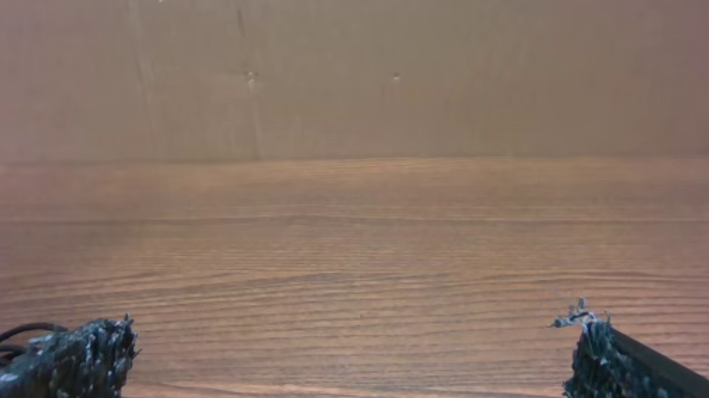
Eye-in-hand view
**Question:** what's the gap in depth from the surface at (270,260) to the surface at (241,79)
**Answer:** 16.3 centimetres

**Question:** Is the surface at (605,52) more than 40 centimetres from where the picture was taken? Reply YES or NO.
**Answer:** YES

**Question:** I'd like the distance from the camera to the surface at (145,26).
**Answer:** 57.2 centimetres

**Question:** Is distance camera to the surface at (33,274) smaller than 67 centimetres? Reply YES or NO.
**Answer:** YES

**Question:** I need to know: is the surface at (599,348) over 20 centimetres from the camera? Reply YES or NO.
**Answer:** NO

